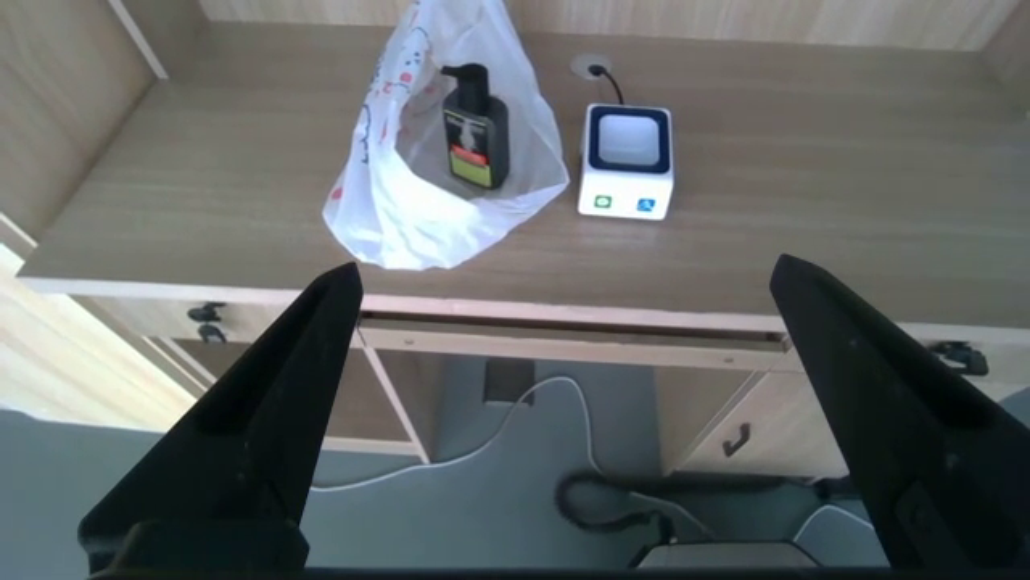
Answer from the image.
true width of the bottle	7 centimeters
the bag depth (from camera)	47 centimeters
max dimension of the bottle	13 centimeters
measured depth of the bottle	53 centimeters
